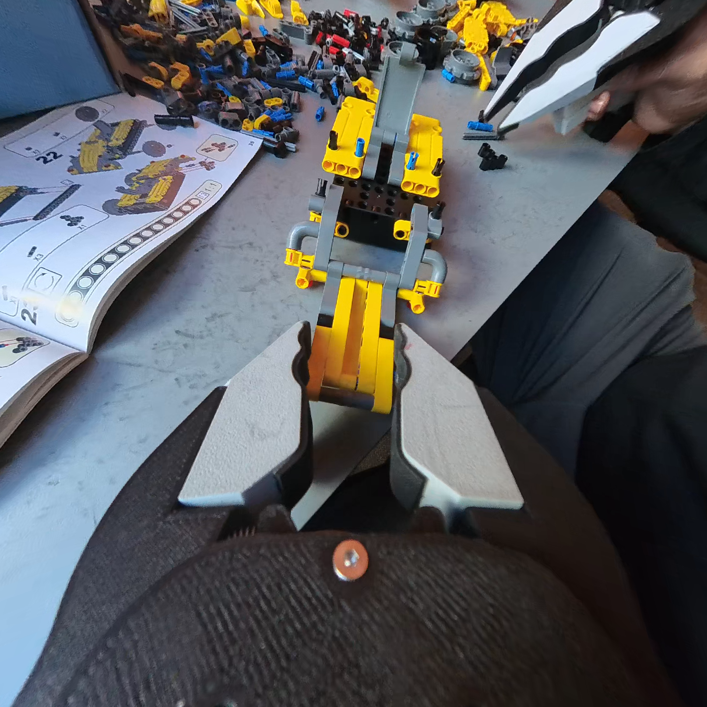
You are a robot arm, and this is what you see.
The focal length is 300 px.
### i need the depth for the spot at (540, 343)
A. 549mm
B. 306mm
B

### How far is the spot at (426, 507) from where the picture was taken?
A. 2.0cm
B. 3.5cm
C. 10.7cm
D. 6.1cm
D

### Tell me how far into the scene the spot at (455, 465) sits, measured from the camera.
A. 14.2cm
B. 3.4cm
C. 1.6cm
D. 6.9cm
D

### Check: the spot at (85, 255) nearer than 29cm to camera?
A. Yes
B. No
A

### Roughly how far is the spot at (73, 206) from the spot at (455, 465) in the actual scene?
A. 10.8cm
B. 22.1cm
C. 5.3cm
B

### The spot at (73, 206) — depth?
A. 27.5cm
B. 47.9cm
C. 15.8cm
C

